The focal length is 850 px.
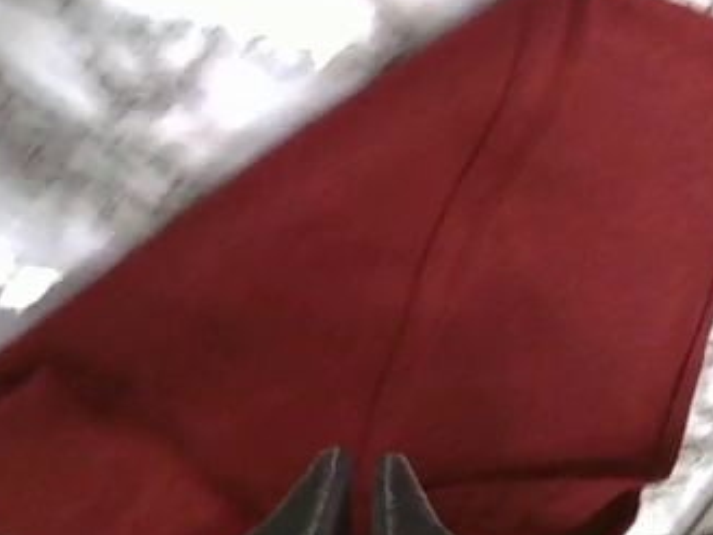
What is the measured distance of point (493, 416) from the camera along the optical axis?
0.938 ft

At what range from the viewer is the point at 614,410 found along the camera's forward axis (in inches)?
12.76

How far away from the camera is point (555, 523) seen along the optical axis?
323 mm

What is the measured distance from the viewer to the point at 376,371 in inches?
9.66

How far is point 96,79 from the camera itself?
0.573 feet

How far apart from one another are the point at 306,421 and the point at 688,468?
0.789 feet

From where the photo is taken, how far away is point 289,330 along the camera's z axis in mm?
222

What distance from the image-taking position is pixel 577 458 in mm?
322

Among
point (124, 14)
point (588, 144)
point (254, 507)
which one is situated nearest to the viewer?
point (124, 14)

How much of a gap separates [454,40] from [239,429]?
11.4 cm

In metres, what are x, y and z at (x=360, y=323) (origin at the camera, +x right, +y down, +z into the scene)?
(0.001, 0.016, 0.235)

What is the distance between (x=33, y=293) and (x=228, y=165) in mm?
51

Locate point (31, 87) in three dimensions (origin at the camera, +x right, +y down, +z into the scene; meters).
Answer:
(-0.062, -0.034, 0.168)

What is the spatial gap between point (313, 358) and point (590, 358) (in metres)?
0.12

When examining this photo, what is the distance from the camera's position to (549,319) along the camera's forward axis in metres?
0.28

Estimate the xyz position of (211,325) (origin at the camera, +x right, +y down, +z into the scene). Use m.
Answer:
(-0.035, 0.015, 0.209)

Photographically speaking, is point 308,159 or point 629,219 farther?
point 629,219

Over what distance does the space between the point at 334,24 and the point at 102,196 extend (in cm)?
6.5

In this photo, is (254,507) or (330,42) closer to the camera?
(330,42)

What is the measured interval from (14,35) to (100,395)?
0.261ft

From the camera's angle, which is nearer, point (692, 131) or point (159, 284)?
point (159, 284)

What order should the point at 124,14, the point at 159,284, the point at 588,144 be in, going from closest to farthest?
1. the point at 124,14
2. the point at 159,284
3. the point at 588,144

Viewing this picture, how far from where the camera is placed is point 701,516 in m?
0.42
